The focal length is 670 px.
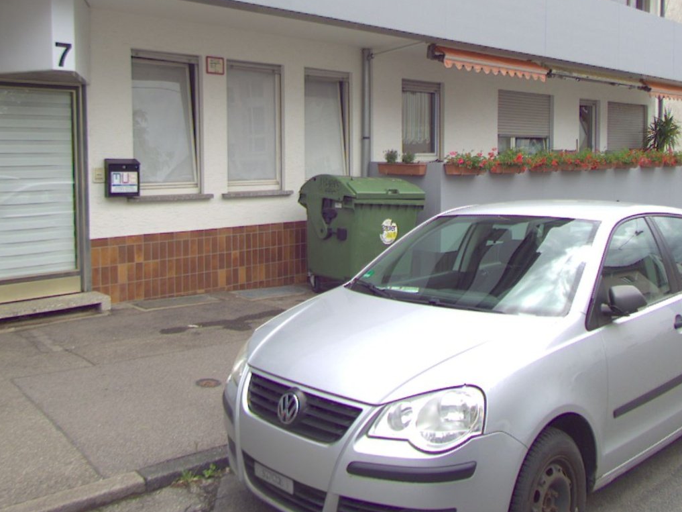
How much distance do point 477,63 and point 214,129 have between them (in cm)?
394

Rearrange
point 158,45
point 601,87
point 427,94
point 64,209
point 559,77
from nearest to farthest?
point 64,209 → point 158,45 → point 427,94 → point 559,77 → point 601,87

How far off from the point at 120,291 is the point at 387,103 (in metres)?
4.86

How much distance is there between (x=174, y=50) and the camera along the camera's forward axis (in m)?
7.44

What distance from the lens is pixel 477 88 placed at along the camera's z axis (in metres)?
11.4

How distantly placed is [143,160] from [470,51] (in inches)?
189

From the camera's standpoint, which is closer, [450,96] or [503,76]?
[450,96]

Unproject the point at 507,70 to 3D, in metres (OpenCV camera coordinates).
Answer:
(2.48, -2.67, 9.85)

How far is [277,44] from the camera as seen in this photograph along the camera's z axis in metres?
8.42

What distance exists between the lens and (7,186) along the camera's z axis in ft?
21.1

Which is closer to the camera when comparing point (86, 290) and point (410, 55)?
point (86, 290)

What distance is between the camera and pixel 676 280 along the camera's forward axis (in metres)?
4.40

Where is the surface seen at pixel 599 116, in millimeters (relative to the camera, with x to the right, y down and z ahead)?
(5652, -2947, 14641)

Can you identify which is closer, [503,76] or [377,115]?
[377,115]

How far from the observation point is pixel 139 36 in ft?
23.3

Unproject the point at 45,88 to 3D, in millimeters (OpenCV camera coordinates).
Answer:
(-2991, -1630, 6488)

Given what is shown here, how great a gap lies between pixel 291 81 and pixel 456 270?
467 cm

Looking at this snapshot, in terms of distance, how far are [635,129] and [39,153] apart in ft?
45.3

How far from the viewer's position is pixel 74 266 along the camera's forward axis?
6.90 metres

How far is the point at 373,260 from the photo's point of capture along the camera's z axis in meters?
4.16

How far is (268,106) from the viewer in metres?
8.58

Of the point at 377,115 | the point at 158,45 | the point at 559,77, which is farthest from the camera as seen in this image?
the point at 559,77

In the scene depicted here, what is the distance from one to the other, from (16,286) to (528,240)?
484cm
